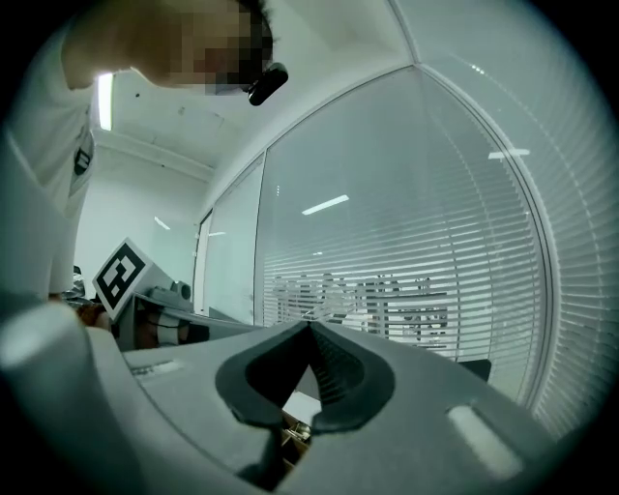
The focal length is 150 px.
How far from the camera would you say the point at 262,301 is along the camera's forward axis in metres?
0.755

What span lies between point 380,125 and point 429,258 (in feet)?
1.921

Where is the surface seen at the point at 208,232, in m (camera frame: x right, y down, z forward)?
(-1.322, -0.186, 1.690)

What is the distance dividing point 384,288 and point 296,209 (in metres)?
0.529

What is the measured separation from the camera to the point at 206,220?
2090 millimetres

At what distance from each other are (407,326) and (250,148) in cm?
182.3

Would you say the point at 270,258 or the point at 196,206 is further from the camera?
the point at 196,206

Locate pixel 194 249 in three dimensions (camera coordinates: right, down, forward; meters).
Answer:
(-2.009, 0.057, 2.184)

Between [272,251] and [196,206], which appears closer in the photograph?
[272,251]

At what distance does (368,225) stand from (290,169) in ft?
1.971

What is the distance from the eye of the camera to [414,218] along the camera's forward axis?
38.8 centimetres

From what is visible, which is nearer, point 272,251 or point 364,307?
point 364,307

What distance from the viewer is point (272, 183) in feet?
2.980

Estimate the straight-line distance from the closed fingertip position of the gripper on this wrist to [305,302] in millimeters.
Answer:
506

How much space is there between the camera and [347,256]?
0.507 m

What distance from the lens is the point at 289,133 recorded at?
35.97 inches

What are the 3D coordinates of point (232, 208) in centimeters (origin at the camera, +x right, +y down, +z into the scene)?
(-73.7, -36.8, 128.6)

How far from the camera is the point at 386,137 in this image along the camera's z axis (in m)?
0.472

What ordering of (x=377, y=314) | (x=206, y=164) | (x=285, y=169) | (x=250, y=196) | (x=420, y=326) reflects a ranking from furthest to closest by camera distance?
1. (x=206, y=164)
2. (x=250, y=196)
3. (x=285, y=169)
4. (x=377, y=314)
5. (x=420, y=326)

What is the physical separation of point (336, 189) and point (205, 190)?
115.90 inches

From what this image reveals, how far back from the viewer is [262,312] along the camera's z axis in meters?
0.742

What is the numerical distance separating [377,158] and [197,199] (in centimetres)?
303.8

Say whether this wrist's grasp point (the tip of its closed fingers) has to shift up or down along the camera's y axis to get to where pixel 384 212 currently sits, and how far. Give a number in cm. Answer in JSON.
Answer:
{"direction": "up", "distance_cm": 16.8}

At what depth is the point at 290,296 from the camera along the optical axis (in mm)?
636

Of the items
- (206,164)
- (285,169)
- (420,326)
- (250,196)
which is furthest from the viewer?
(206,164)

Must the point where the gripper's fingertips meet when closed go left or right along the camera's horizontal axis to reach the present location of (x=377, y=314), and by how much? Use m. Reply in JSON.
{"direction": "right", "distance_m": 0.217}

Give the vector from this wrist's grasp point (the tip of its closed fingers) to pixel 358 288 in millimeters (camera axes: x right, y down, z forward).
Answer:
(169, 86, 353)
